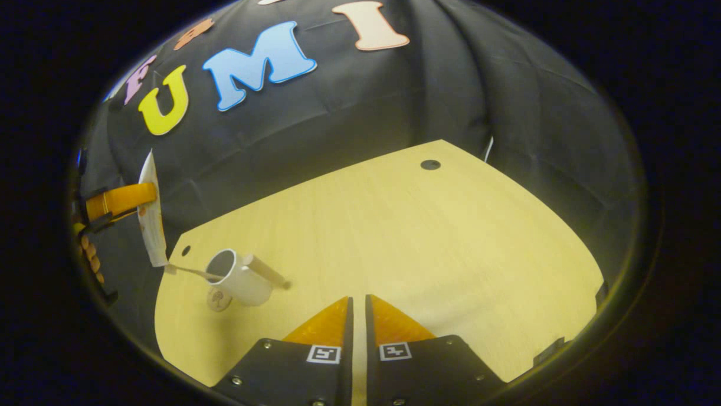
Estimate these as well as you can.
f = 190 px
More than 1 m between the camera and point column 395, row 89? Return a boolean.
False
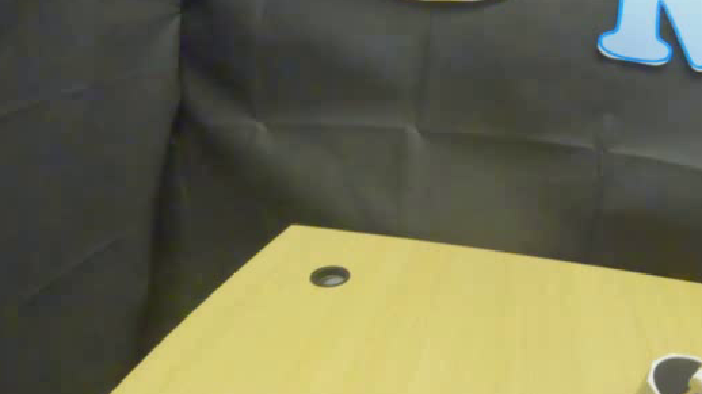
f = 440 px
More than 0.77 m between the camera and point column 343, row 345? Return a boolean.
False
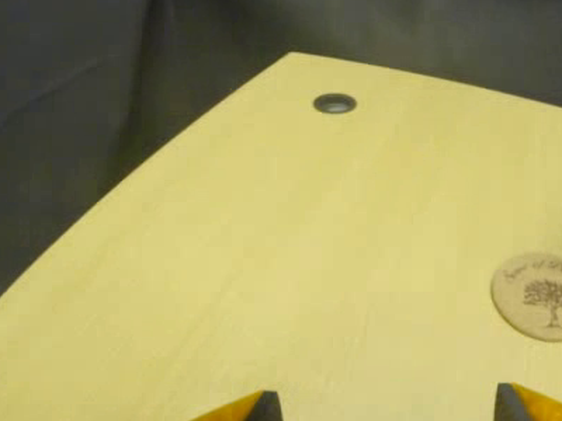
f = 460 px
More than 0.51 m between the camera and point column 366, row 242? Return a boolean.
False
